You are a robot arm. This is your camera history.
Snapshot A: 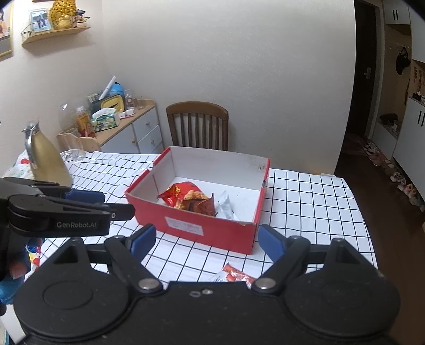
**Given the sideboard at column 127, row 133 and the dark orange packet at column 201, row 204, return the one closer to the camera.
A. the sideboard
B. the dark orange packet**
B. the dark orange packet

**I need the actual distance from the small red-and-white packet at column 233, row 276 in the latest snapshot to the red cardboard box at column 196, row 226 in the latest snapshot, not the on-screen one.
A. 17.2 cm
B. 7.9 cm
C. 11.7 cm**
C. 11.7 cm

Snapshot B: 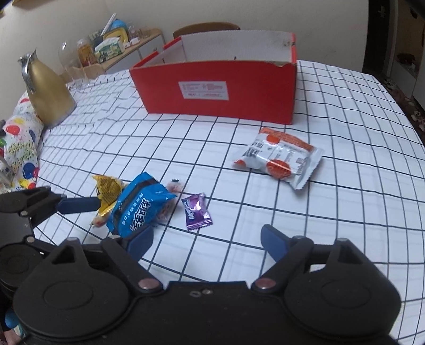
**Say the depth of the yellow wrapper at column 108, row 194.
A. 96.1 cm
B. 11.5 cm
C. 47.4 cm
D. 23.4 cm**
D. 23.4 cm

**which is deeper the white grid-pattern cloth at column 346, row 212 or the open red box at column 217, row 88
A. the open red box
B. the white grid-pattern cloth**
A. the open red box

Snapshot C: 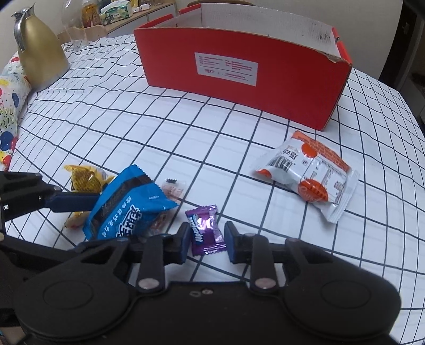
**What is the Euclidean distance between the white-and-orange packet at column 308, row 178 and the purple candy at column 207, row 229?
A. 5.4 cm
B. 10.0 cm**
B. 10.0 cm

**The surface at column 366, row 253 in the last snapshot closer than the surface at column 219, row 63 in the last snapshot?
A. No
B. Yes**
B. Yes

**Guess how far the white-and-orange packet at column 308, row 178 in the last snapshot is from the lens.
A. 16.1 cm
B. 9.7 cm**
A. 16.1 cm

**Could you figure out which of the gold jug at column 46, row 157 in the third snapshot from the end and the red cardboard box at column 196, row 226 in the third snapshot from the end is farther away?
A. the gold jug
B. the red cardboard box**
A. the gold jug

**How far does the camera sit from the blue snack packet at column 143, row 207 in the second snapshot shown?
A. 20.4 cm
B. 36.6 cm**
A. 20.4 cm

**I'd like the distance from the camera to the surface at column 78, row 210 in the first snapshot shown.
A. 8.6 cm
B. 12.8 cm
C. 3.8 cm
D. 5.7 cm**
B. 12.8 cm

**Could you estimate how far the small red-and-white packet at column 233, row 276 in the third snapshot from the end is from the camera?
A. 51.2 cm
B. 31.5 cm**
B. 31.5 cm

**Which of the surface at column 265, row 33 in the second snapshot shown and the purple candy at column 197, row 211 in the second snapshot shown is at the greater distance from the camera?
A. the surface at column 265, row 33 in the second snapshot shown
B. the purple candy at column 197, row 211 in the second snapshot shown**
A. the surface at column 265, row 33 in the second snapshot shown

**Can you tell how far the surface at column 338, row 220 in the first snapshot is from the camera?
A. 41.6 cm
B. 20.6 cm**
A. 41.6 cm

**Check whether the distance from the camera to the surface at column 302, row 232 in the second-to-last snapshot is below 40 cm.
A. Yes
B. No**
A. Yes

